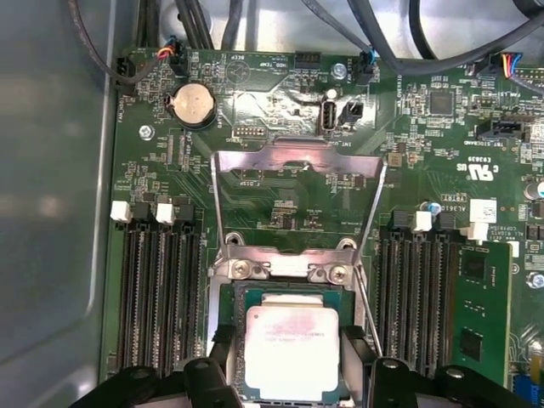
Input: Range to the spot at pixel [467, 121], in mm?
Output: 166 millimeters
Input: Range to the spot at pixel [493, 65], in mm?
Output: 156 millimeters
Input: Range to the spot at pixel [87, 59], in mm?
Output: 146 millimeters
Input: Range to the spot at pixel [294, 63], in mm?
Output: 168 millimeters
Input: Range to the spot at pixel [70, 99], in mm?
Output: 136 millimeters
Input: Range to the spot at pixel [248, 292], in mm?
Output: 158 millimeters
